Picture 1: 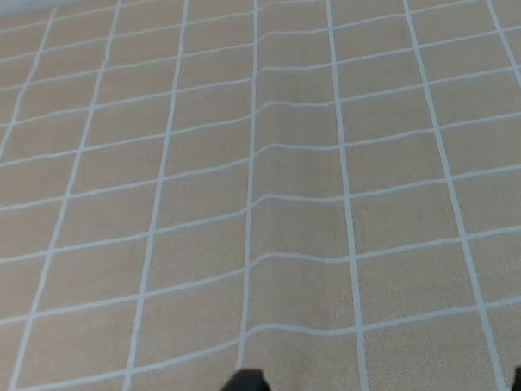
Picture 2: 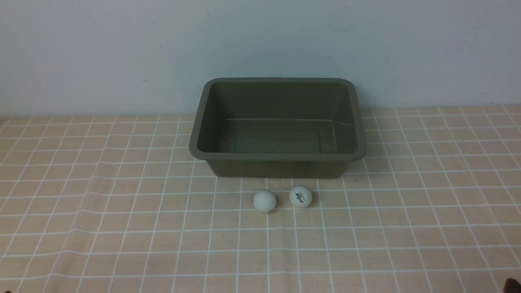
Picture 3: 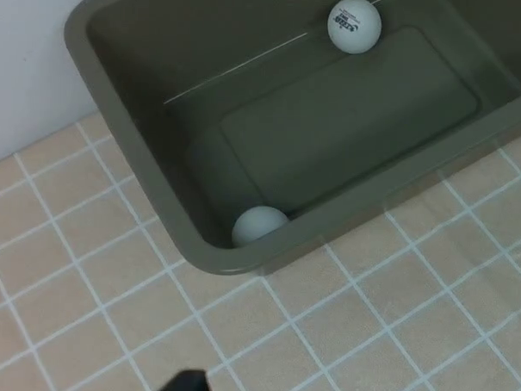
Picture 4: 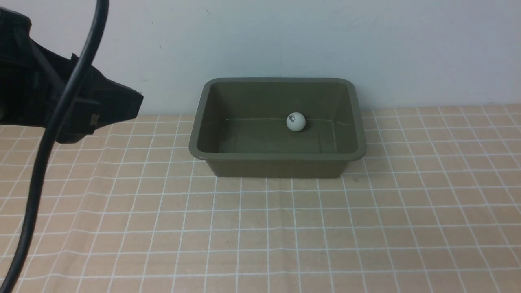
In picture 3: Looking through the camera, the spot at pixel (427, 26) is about 609 millimeters away.
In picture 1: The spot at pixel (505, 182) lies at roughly 336 millimeters from the camera.
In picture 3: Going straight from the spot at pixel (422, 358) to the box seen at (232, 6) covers 280 millimeters.
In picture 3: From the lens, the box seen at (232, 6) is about 567 millimeters away.
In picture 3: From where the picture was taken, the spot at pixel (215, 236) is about 501 millimeters away.
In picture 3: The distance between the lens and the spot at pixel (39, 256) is 543 millimeters.
